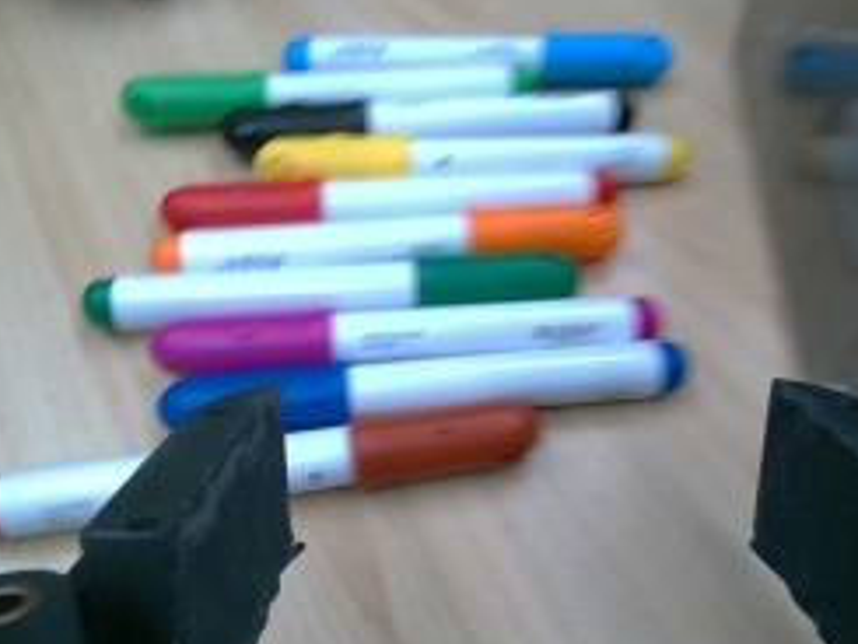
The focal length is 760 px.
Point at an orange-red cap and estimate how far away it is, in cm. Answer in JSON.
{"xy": [414, 446], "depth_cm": 18.3}
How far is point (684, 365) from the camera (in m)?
0.201
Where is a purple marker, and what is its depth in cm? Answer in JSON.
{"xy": [211, 344], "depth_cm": 19.2}
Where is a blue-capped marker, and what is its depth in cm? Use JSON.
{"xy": [625, 369], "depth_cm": 19.8}
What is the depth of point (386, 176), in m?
0.230
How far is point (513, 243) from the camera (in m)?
0.218
